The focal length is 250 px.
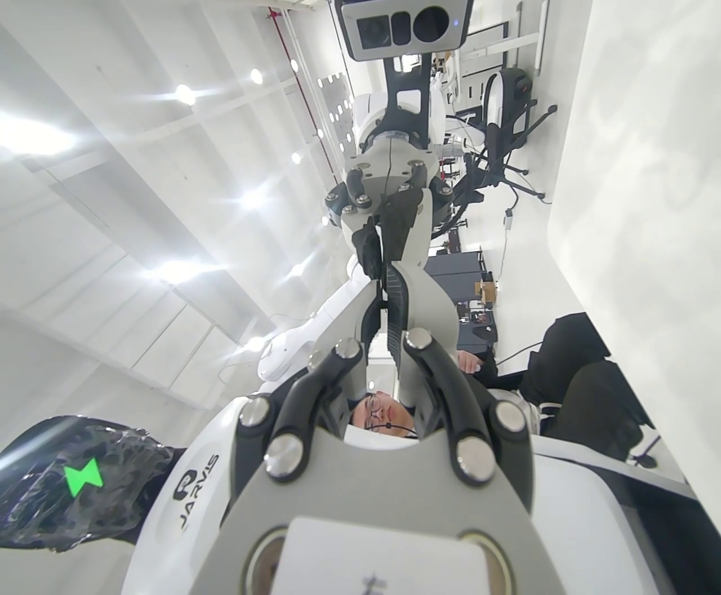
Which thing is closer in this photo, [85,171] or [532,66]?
[532,66]

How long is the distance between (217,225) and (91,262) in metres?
1.688

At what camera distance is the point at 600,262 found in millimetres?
324

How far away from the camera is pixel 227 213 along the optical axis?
4782 mm

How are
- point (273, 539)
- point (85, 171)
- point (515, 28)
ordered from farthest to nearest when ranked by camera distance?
point (85, 171), point (515, 28), point (273, 539)

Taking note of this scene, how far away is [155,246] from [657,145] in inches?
223.95

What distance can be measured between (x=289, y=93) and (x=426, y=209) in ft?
24.329

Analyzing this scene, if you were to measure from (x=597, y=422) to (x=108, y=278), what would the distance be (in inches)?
217.55

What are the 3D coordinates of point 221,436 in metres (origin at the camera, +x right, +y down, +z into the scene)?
(-0.247, 0.242, 0.383)

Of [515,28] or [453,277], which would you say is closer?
[515,28]

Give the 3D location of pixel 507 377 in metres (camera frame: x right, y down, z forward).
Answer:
(0.509, 0.405, 1.017)

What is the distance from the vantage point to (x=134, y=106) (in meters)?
3.810

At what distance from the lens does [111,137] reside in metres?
3.604

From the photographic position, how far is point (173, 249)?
432.6cm

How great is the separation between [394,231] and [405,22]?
103 millimetres

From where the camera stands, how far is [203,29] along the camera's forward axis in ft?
14.637

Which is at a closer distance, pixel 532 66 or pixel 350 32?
pixel 350 32

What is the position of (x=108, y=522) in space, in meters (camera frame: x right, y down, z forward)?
(-0.404, 0.360, 0.364)

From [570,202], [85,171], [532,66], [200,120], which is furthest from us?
[200,120]

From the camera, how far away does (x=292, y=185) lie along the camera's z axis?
5.802 meters

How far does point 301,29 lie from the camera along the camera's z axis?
586.1 centimetres

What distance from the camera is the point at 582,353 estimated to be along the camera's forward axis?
0.731 metres

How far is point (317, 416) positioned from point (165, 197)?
545.6cm
